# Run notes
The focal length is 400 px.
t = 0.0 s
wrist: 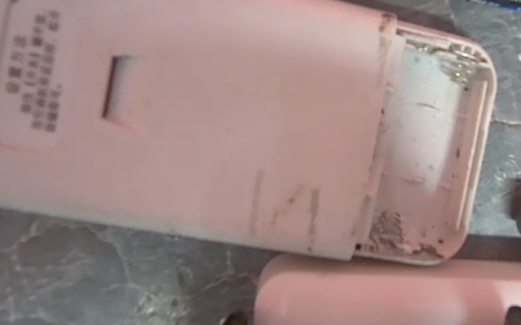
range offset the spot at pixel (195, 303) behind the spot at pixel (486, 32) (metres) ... 0.021
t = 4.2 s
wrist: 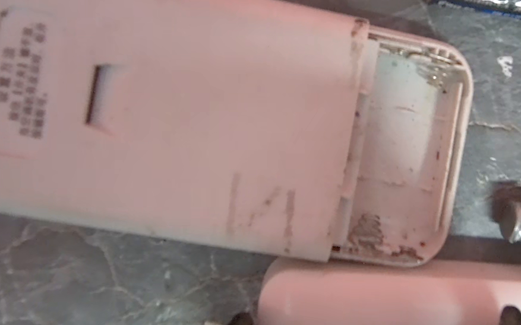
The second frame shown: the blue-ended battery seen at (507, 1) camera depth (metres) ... 0.085
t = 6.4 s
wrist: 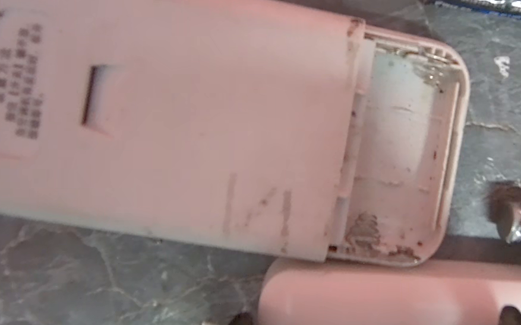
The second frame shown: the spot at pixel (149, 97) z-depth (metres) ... 0.095
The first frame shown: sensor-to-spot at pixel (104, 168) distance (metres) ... 0.094
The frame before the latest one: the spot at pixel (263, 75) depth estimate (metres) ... 0.090
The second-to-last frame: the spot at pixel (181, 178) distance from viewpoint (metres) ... 0.096
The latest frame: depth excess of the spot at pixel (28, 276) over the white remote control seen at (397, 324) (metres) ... 0.029
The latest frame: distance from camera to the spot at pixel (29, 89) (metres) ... 0.098
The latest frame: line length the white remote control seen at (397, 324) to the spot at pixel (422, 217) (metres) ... 0.024
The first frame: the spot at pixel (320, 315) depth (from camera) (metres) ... 0.093
